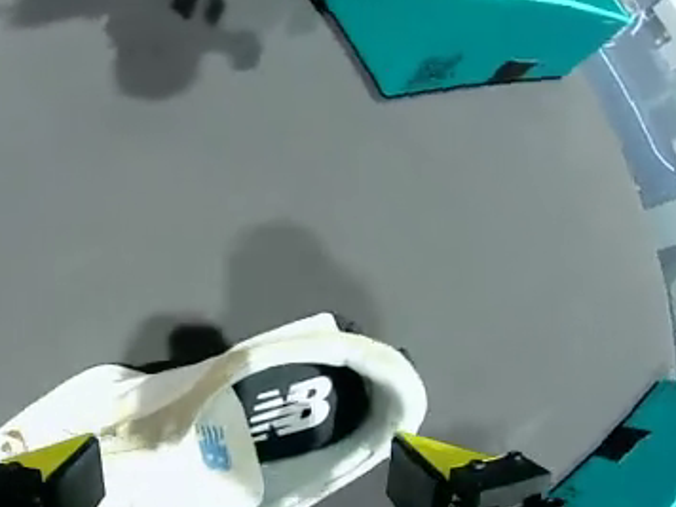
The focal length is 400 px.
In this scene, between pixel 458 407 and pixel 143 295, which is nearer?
pixel 143 295

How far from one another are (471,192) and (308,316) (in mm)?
181

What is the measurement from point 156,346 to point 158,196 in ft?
0.348

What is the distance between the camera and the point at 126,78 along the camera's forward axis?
10.82 inches

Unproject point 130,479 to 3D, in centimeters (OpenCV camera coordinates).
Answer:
(-8.5, 9.7, 13.5)

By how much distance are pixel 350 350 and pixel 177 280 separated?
0.136 meters

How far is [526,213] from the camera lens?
35.5 cm

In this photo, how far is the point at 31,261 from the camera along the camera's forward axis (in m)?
0.226

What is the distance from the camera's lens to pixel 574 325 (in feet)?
1.150

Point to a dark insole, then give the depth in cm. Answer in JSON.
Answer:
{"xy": [295, 411], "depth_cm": 22.1}

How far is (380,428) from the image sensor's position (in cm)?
18.2

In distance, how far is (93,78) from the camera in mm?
267

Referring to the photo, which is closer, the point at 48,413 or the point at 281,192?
the point at 48,413

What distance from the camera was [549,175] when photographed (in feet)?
1.239

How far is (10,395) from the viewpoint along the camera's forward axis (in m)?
0.201

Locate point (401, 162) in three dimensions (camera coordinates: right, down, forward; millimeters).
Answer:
(54, -75, 324)

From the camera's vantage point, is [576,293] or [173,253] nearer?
[173,253]

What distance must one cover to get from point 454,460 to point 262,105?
0.286 metres
